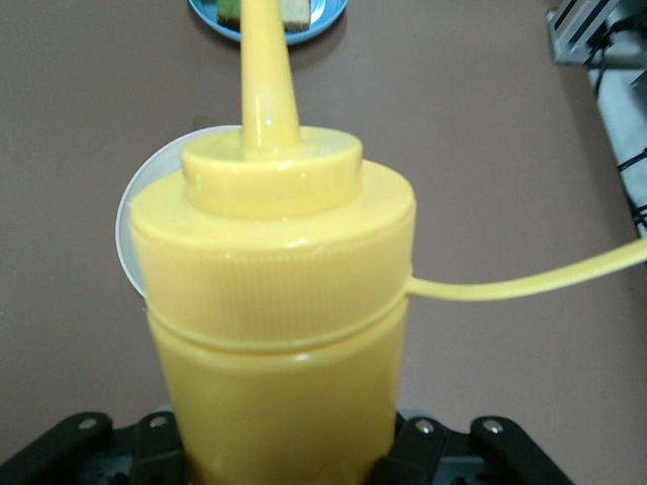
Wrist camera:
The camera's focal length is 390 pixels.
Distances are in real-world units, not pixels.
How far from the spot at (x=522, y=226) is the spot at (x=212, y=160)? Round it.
roughly 40 cm

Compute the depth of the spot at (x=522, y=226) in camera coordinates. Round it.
roughly 40 cm

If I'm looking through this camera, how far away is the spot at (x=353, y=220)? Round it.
roughly 7 cm

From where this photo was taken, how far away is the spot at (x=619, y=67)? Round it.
roughly 49 cm

